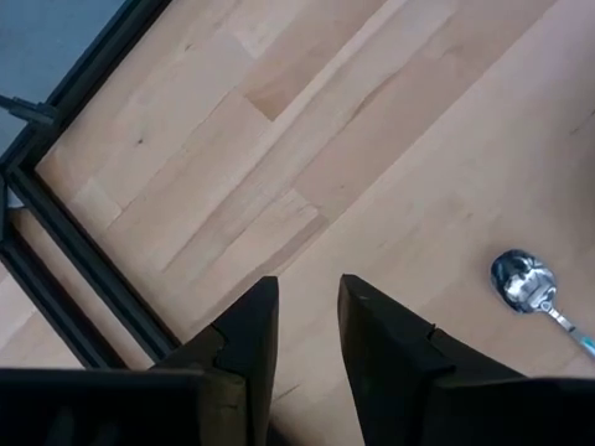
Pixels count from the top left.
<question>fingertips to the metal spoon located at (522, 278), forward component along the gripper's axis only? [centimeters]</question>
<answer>15.4</answer>
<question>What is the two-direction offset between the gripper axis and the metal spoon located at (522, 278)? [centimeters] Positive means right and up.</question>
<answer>16.7, -7.3</answer>
